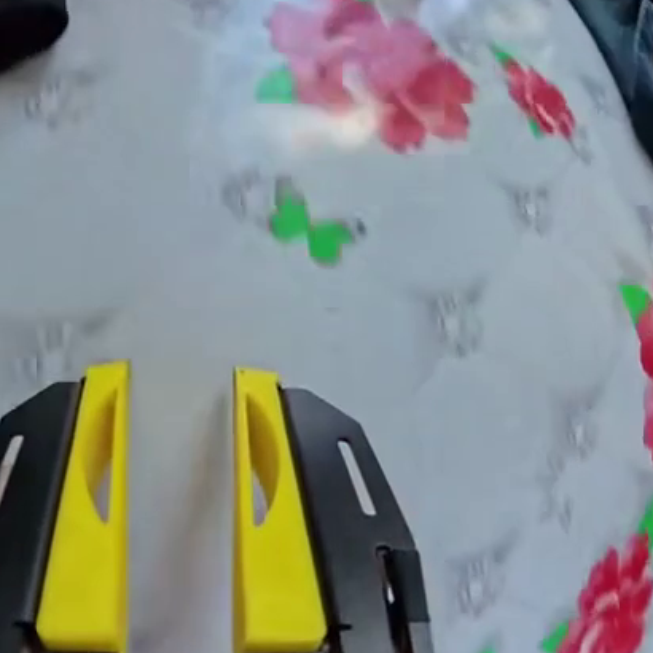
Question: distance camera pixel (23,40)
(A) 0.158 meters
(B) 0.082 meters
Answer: A

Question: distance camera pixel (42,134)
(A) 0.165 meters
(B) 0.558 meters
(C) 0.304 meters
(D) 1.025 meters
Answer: A

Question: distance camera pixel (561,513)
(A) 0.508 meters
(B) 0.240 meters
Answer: B

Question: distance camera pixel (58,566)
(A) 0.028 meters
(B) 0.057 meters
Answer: B

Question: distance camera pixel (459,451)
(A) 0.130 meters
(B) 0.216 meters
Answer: B

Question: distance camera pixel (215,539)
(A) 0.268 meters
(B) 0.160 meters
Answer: B

